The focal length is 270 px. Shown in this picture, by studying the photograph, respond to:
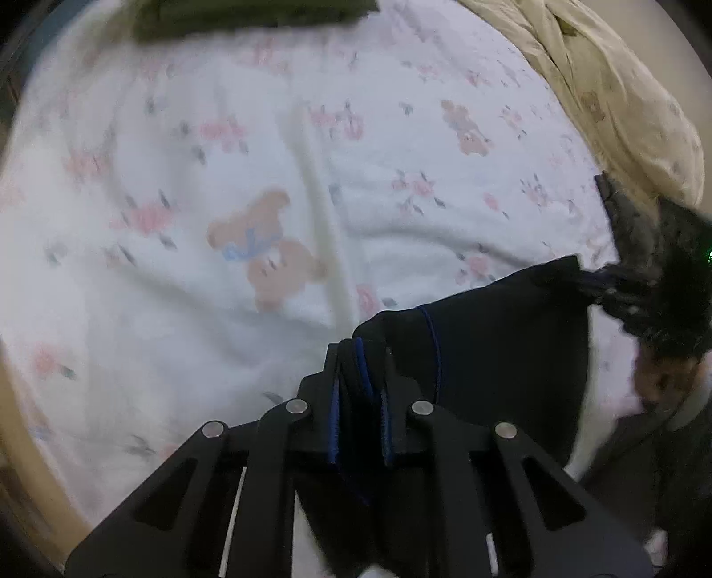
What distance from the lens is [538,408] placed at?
16.8 centimetres

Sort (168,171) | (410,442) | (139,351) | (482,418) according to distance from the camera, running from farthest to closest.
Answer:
(482,418) → (168,171) → (139,351) → (410,442)

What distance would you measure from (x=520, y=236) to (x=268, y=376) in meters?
0.253

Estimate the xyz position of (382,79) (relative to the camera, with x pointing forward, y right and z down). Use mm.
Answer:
(211, 26, -203)

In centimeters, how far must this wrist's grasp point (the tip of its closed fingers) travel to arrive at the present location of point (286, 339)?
4.0

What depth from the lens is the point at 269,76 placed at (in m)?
0.168

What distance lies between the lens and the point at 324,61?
191 mm

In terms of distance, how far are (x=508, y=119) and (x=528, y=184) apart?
0.104m

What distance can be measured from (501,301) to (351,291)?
0.108m

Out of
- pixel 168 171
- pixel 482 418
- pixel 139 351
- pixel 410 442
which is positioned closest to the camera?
pixel 410 442

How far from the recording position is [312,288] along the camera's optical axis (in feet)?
0.502

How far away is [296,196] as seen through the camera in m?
0.159

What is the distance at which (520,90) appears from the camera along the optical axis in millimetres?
320

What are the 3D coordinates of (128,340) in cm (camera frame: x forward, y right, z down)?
(10.7, -12.2, 2.8)

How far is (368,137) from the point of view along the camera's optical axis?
189 mm

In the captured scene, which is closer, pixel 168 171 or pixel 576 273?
pixel 168 171

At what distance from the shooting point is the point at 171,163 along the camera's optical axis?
13.1 cm

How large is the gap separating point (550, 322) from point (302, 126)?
0.797 ft

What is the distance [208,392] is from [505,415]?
19.3 cm

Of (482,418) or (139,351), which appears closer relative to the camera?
(139,351)

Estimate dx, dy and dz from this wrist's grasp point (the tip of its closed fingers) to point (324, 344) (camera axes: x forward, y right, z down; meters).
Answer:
(0.019, -0.017, -0.003)

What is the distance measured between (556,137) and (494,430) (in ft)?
1.660

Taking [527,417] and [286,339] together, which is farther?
[527,417]

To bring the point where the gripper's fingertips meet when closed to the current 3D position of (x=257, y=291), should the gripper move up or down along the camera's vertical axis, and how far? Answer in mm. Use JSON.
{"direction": "up", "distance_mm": 33}

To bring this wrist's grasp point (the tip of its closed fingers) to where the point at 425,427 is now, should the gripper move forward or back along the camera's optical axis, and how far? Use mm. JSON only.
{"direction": "back", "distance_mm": 61}

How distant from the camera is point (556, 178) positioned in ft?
0.955

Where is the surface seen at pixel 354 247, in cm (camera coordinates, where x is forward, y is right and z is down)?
(16.7, -0.1, -2.5)
